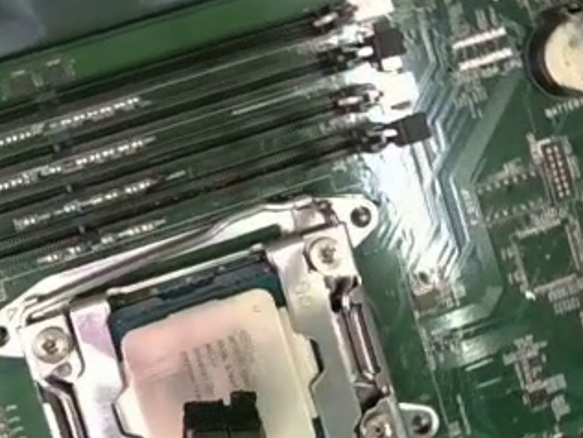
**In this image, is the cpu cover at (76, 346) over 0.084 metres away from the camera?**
Yes.

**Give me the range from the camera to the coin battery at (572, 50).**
0.194 metres.

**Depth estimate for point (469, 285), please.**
0.200 metres.

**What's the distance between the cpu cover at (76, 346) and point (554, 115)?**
0.136 metres.

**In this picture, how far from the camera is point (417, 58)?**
0.190 metres.

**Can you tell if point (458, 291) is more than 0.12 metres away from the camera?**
Yes.

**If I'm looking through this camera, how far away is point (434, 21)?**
0.191 metres.

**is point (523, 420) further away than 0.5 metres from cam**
No.

